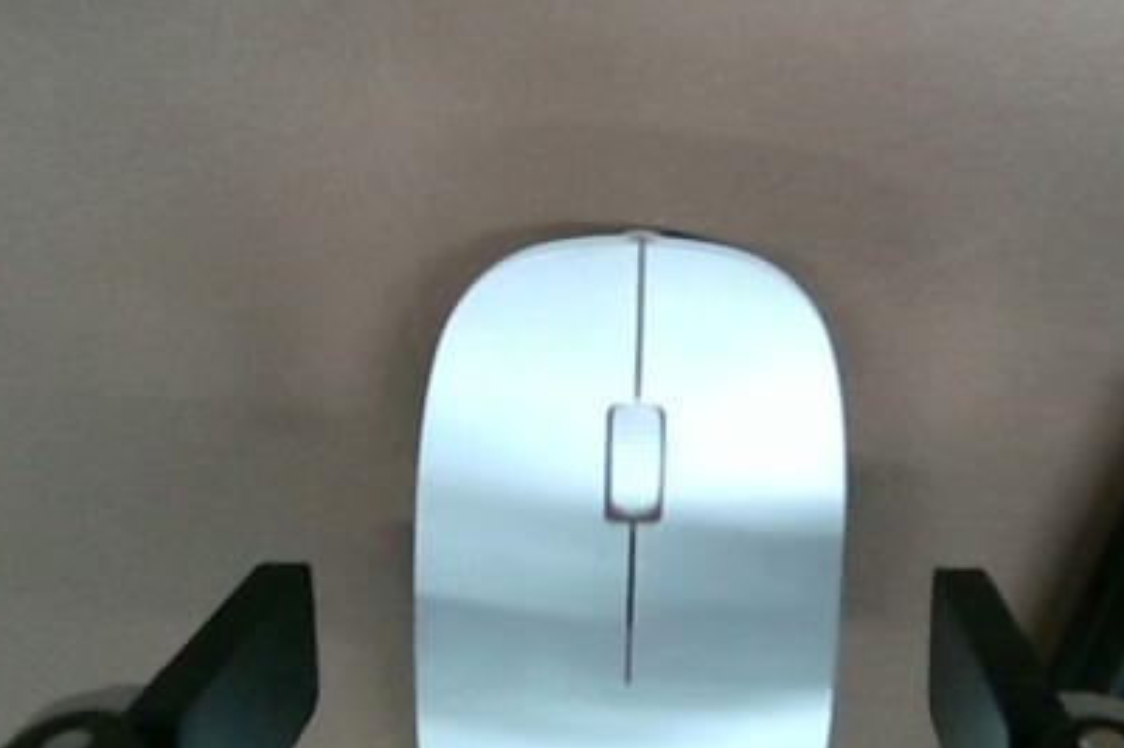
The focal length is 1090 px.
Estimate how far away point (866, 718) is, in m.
0.170
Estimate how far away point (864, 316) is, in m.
0.154
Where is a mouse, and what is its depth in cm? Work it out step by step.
Position in the image: (630, 476)
Opposite edges: (414, 561), (841, 561)
Apparent span = 841 - 414 = 427 px
Physical span ≈ 5.3 cm
Depth = focal length × physical span / apparent span = 1090 × 5.3 / 427 = 13.5 cm
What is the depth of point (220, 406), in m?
0.154
